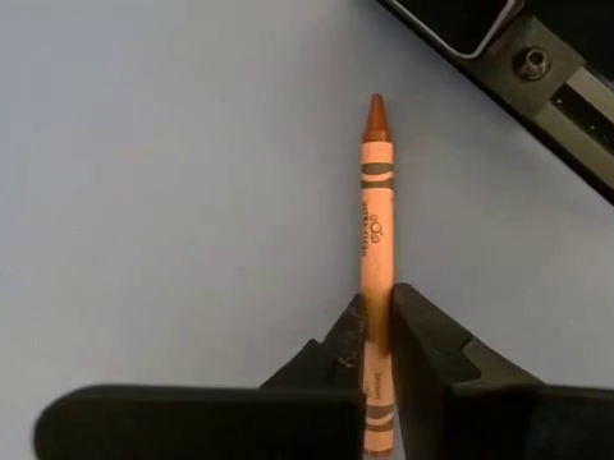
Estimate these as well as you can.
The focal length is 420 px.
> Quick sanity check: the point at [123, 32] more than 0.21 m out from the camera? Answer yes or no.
no
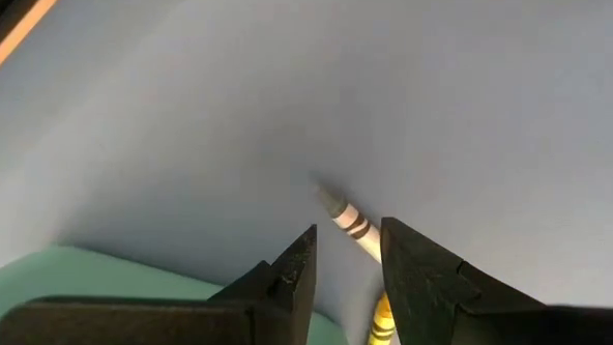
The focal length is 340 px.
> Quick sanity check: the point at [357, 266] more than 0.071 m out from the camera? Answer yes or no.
yes
